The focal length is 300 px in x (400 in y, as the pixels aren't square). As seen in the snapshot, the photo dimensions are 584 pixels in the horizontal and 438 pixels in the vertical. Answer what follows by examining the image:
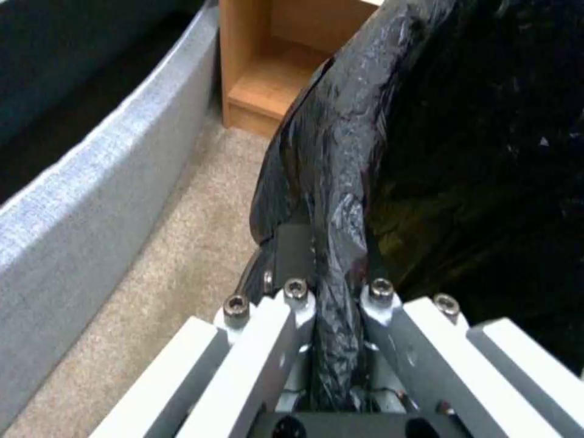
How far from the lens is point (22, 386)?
36.0cm

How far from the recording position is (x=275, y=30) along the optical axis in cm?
89.0

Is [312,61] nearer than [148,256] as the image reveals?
No

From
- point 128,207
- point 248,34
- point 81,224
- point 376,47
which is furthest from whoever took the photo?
point 248,34

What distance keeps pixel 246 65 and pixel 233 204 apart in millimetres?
318

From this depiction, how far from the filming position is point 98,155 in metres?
0.372

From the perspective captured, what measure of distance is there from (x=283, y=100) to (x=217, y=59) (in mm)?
165

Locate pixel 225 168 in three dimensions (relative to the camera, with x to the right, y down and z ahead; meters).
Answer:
(-0.145, -0.085, 0.655)

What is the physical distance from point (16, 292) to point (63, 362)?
0.143m

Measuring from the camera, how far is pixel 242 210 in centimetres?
60.0

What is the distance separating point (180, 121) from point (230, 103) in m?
0.196

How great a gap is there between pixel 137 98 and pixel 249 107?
0.987 feet

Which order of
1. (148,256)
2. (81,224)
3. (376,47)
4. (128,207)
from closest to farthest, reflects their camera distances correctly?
(376,47)
(81,224)
(128,207)
(148,256)

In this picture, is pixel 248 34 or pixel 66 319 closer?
pixel 66 319

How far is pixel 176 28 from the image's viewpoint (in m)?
0.524

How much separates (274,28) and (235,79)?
26.4 centimetres

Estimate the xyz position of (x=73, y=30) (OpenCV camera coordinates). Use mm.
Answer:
(-253, -165, 342)

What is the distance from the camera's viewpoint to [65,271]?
0.359 meters

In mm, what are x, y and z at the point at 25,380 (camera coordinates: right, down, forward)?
(-324, 146, 361)

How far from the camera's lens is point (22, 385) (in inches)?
14.15

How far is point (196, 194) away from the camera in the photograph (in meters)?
0.603

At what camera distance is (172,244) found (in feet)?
1.751

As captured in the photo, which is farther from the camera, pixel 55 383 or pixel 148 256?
pixel 148 256
